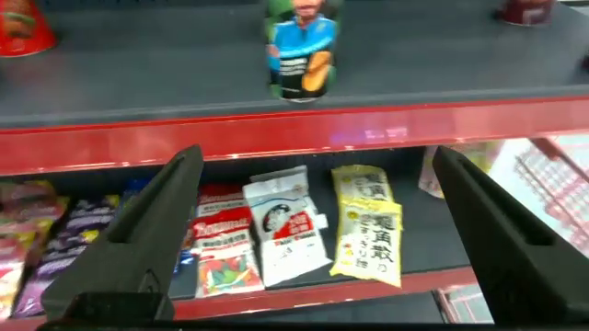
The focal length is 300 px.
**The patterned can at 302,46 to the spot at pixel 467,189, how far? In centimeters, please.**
Approximately 18.1 centimeters

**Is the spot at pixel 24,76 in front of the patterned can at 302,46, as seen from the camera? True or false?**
False

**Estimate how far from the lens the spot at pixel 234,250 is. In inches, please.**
Approximately 23.4 inches

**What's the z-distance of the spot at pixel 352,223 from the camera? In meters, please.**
Approximately 0.647 meters

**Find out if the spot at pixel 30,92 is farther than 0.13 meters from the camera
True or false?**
True

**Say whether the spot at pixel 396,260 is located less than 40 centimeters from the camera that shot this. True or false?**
False

